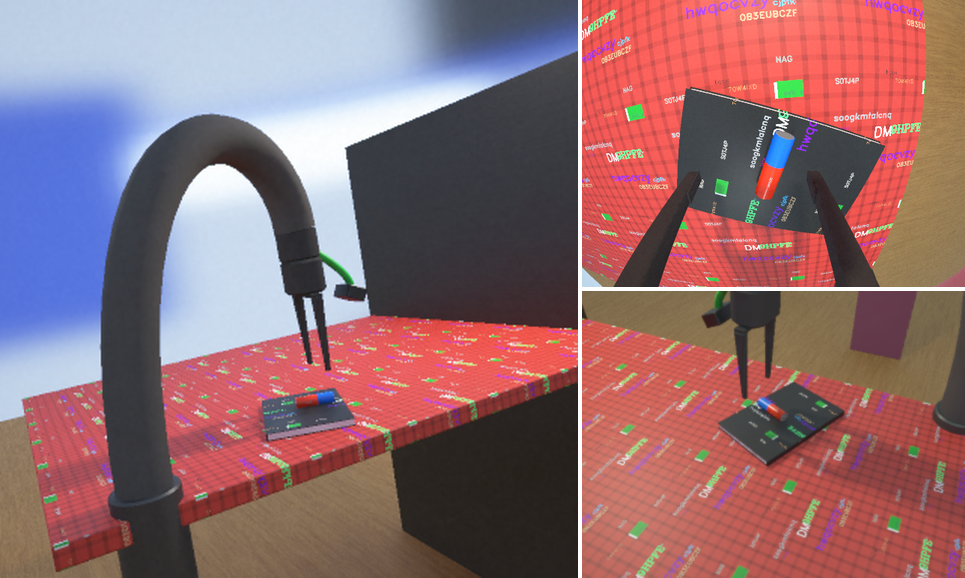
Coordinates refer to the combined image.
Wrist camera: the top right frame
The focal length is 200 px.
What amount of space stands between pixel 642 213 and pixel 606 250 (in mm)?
255

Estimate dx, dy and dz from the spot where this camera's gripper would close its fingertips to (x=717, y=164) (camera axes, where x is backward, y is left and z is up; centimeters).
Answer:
(-6.4, 4.1, 0.0)

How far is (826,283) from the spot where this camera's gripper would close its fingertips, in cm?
35.5

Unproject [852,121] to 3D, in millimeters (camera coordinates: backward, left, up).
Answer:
(-182, -78, 22)

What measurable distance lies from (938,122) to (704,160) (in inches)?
57.21

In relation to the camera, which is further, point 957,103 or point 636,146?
point 957,103

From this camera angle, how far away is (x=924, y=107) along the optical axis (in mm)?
959

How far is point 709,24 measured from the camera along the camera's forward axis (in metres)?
0.143

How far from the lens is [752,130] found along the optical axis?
172mm

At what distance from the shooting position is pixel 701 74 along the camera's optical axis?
161 millimetres

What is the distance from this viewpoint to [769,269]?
28.5 centimetres

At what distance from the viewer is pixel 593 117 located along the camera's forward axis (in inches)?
6.72

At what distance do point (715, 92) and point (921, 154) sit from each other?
142.8 centimetres

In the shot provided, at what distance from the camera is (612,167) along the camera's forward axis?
200 mm

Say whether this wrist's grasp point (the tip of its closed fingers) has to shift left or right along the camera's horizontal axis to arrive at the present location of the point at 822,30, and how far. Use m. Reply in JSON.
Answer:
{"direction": "right", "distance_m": 0.056}

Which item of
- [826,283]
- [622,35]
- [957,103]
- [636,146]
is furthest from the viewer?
[957,103]

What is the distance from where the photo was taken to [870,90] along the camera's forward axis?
0.169m

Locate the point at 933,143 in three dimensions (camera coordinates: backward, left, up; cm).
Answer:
(-106.3, -112.8, -0.3)

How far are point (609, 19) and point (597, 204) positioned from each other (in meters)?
0.292

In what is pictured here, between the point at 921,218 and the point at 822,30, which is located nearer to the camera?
the point at 822,30

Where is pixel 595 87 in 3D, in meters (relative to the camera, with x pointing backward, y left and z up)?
(-0.157, 0.209, 0.066)

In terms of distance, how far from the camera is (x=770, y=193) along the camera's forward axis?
0.179m

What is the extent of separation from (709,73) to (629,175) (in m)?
0.173

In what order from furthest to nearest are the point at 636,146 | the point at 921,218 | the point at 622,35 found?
1. the point at 921,218
2. the point at 636,146
3. the point at 622,35

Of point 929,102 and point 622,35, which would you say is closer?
point 622,35

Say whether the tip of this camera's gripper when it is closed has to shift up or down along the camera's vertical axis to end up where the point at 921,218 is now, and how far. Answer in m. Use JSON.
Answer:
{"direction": "down", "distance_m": 0.690}

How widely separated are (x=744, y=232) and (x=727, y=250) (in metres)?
0.057
